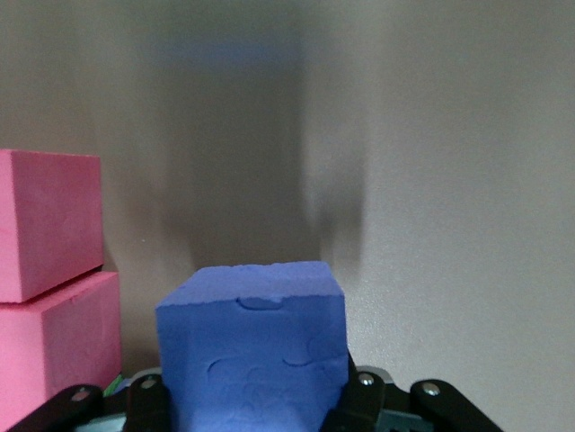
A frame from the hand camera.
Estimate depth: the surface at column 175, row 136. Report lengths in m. 0.186 metres
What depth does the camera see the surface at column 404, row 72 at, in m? 0.180 metres
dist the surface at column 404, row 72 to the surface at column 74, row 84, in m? 0.175 metres
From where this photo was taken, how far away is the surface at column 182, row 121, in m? 0.185 metres
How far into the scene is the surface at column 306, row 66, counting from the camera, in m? 0.181 metres
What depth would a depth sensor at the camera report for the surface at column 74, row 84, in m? 0.183 metres
